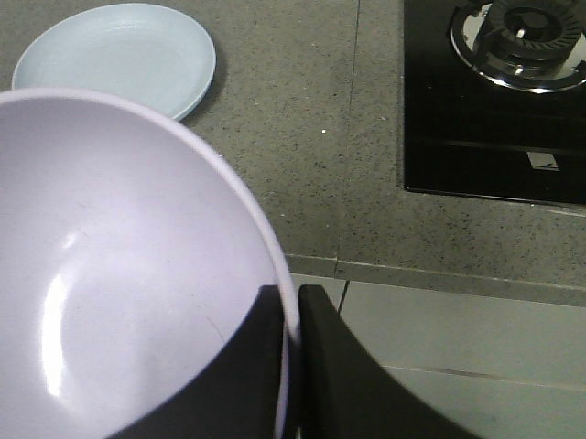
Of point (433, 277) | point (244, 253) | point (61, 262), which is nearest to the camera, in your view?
point (244, 253)

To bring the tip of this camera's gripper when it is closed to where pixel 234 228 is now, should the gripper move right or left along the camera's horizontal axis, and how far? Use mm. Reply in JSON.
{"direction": "left", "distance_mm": 18}

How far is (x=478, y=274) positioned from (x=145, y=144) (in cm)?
34.8

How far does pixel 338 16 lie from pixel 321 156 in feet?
0.783

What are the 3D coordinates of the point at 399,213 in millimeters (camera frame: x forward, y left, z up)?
(442, -106, -8)

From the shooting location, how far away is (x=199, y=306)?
16.1 cm

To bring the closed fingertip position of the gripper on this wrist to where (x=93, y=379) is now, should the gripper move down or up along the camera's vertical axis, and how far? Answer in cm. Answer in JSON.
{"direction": "down", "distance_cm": 3.3}

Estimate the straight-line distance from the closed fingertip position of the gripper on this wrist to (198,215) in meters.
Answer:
0.054

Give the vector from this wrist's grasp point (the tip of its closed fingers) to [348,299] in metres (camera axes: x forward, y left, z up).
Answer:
(0.346, -0.059, -0.068)

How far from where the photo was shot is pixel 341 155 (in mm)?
480

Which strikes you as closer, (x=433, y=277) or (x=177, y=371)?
(x=177, y=371)

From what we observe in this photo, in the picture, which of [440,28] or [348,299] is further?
[440,28]

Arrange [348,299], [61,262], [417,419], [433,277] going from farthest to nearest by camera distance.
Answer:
[348,299] → [433,277] → [61,262] → [417,419]

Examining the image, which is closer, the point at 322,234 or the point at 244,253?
the point at 244,253

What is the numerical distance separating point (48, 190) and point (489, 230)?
1.266ft

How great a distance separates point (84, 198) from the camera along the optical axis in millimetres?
164

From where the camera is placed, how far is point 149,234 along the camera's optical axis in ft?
0.545

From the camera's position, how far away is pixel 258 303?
0.103 meters

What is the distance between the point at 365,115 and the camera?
510 mm

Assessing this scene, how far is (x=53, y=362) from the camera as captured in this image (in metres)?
0.167

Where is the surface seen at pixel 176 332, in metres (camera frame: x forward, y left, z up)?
(0.162, 0.041, -0.046)

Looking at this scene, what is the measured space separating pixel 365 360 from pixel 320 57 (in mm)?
527

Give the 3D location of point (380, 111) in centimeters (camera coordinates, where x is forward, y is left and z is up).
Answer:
(51.4, -10.1, 10.7)

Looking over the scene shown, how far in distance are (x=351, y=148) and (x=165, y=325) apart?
355 mm

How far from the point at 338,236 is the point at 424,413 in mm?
366

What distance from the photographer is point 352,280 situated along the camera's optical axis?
1.428 feet

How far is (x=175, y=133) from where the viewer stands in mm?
132
